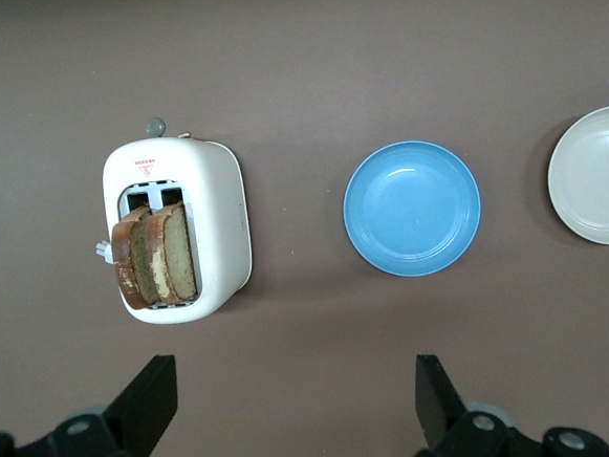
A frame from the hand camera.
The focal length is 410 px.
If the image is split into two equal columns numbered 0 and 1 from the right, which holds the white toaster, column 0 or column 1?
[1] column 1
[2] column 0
[1]
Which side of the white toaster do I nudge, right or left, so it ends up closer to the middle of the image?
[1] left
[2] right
[1]
